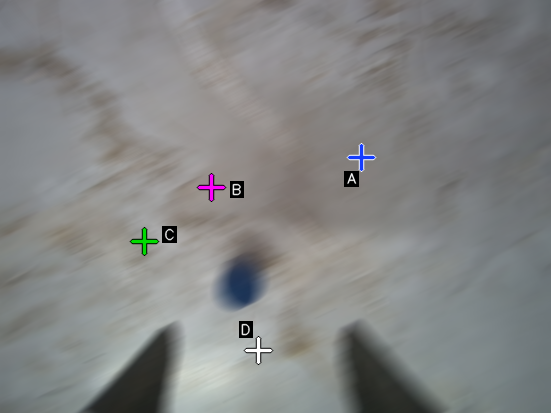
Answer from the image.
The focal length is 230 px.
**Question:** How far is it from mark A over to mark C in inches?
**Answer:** 6.5 inches.

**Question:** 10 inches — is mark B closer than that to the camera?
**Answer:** Yes.

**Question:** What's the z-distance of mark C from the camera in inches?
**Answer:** 6.1 inches.

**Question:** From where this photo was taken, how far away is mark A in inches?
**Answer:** 6.9 inches.

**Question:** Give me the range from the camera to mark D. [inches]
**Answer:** 6.5 inches.

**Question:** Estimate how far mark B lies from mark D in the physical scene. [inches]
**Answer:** 4.5 inches.

